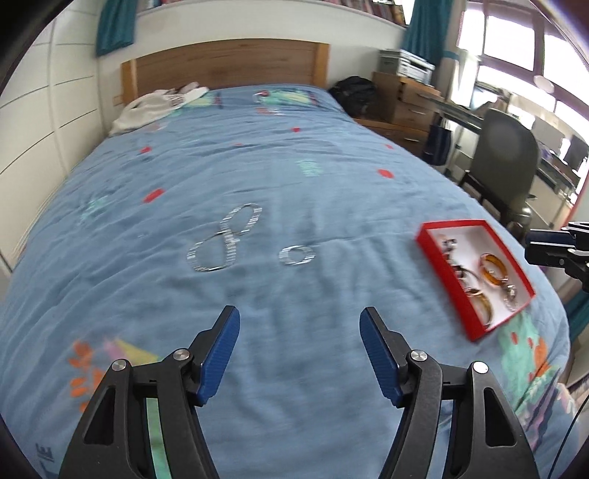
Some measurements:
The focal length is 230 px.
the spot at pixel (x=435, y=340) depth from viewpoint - 22.6 centimeters
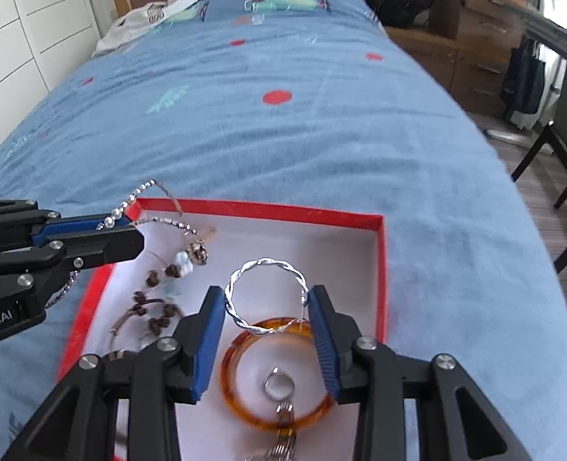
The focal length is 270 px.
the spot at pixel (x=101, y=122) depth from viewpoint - 39.1 centimeters
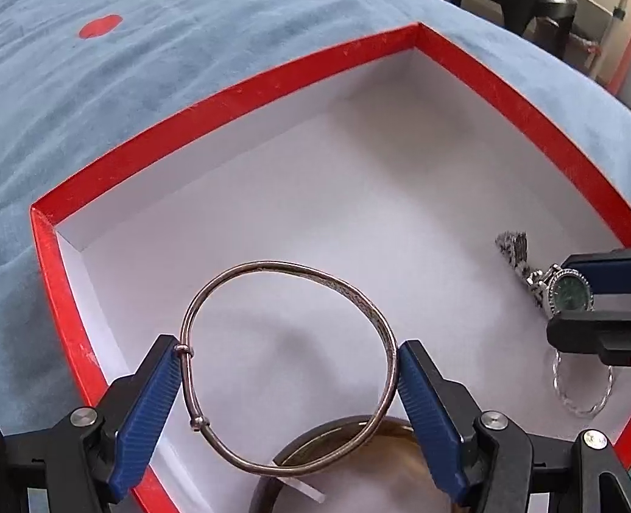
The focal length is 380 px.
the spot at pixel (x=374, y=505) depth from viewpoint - 10.4 centimeters
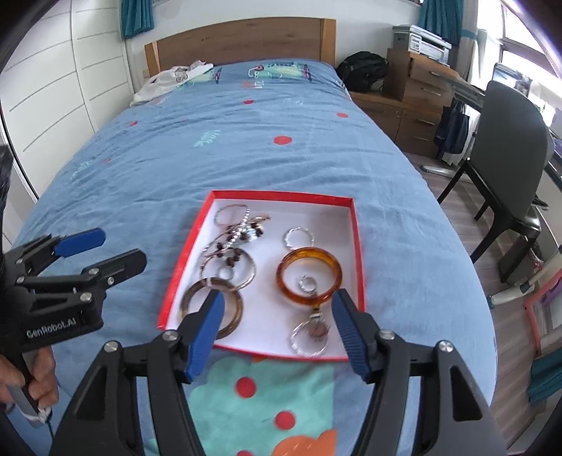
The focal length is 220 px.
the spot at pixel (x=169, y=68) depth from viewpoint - 123.8 centimeters
